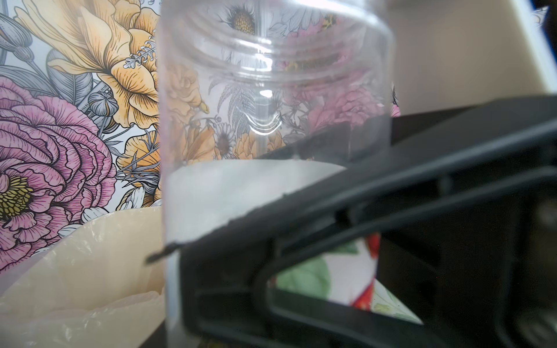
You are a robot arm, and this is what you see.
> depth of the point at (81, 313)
Approximately 7.0 in.
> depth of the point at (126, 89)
Approximately 18.2 in.
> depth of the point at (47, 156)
Approximately 14.7 in.
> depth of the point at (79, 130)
Approximately 16.0 in.
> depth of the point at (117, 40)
Approximately 17.1 in.
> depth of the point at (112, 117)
Approximately 17.6 in.
